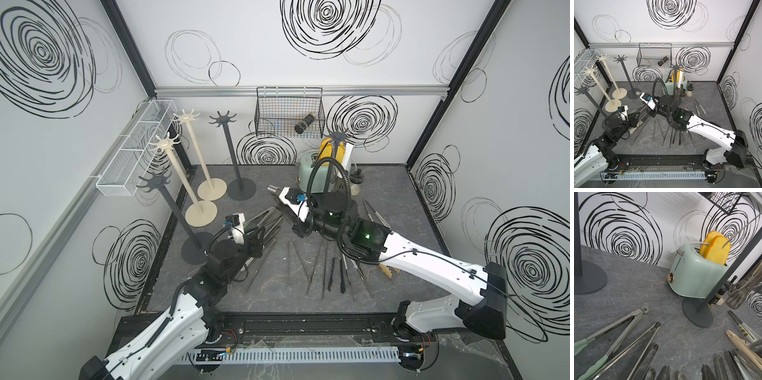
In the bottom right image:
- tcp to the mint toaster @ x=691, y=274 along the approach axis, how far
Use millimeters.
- 358mm
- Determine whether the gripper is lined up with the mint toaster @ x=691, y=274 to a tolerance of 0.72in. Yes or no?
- No
